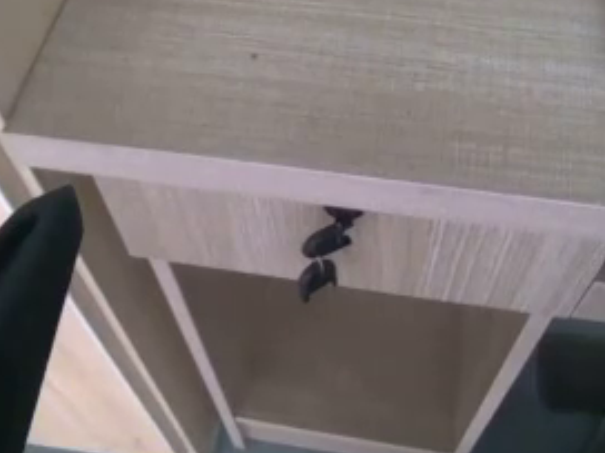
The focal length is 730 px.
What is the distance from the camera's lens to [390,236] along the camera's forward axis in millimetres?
406

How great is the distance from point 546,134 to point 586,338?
0.77 m

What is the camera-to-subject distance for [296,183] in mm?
349

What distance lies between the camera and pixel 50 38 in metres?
0.39

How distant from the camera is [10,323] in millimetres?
98

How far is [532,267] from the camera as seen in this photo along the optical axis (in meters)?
0.41

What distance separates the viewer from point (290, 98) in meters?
0.36

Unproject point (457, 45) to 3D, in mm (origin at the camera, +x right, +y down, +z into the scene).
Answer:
(80, -93, 382)

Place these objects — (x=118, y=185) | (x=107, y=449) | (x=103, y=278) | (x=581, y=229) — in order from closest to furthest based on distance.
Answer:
(x=581, y=229) → (x=118, y=185) → (x=103, y=278) → (x=107, y=449)

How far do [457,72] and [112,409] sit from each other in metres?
0.49

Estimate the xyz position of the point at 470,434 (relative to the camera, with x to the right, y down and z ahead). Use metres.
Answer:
(0.168, 0.209, 0.732)

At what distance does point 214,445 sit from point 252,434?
0.05 meters

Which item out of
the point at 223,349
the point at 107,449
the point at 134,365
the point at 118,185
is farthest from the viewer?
the point at 107,449

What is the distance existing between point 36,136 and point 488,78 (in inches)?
8.89

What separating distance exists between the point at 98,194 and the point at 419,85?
0.21 metres

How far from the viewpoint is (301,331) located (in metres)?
0.90

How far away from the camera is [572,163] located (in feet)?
1.12

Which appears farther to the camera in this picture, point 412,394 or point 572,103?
point 412,394

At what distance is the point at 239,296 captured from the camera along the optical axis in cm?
77.0

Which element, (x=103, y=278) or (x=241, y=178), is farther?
(x=103, y=278)

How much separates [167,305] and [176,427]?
0.684ft

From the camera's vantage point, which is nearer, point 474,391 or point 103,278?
point 103,278

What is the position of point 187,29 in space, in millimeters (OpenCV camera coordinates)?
(-61, -105, 392)
